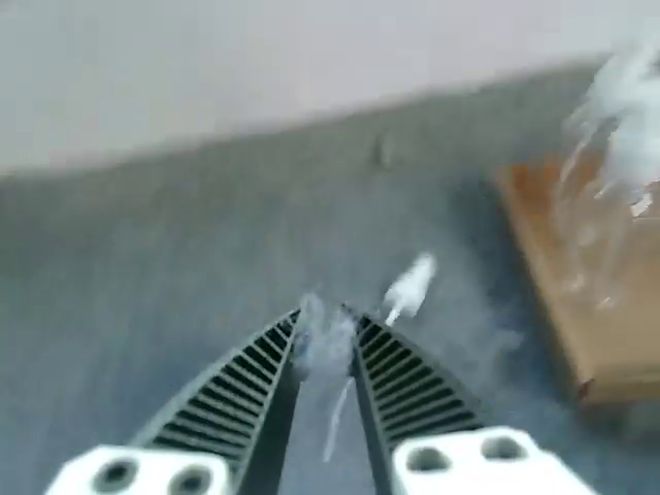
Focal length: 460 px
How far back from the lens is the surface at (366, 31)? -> Somewhere near 39.8 centimetres.
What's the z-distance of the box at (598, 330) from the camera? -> It's 27.2 centimetres away.
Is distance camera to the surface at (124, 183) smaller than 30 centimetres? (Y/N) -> N
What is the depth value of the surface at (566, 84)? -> I'd estimate 39.2 centimetres.
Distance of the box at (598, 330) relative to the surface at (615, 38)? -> It's about 27.7 centimetres.
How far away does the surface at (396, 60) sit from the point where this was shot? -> 41.7 centimetres.
